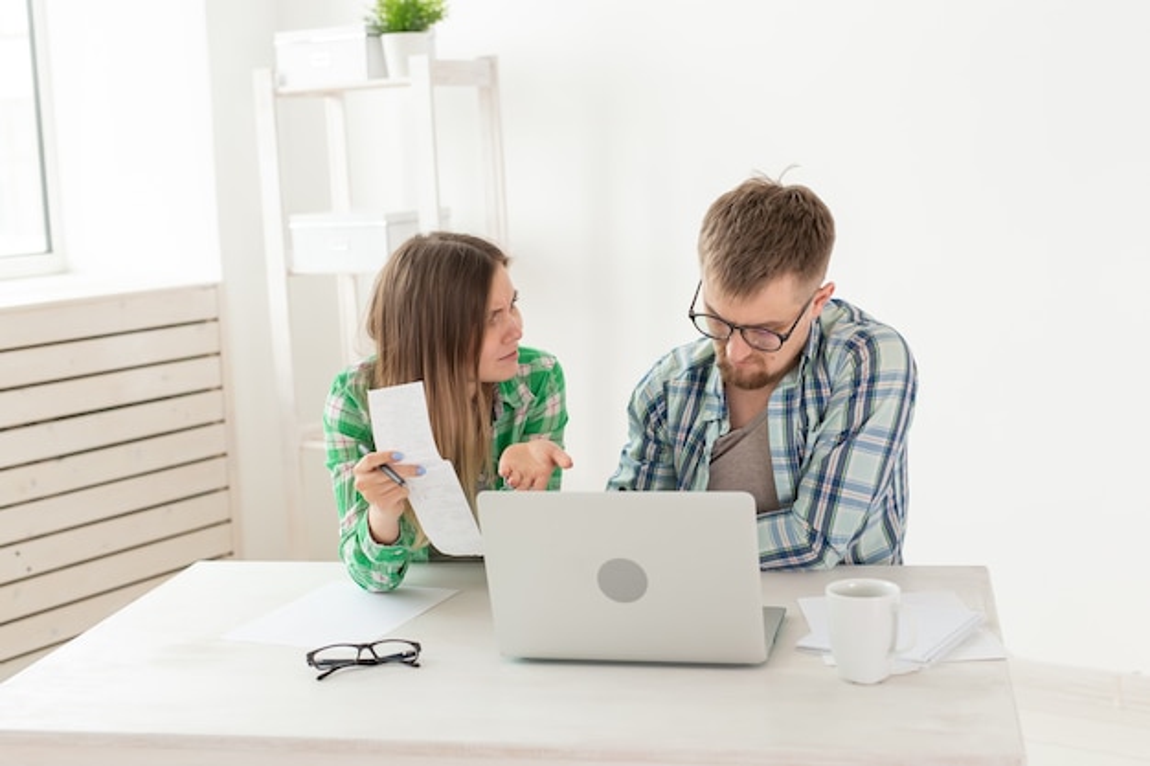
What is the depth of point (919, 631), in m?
1.704
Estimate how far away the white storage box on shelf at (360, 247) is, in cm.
369.5
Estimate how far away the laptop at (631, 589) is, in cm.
162.8
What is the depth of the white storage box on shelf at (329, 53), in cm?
366.0
